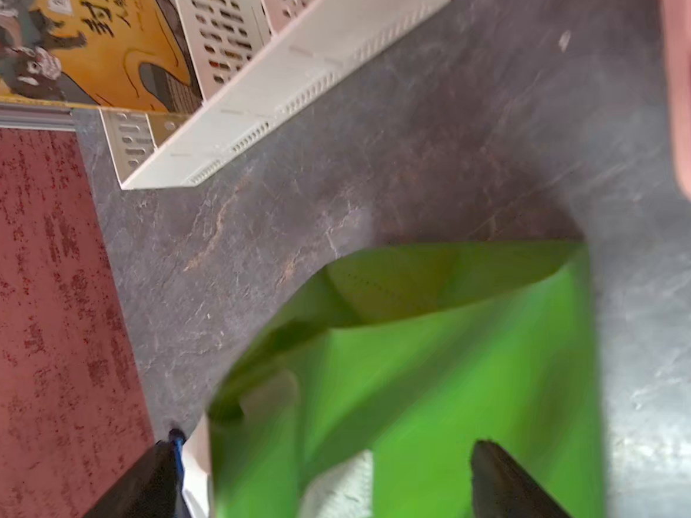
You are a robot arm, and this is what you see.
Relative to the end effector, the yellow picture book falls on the left.
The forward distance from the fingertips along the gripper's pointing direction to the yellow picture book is 21.4 cm.
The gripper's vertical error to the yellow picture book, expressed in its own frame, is 10.3 cm up.
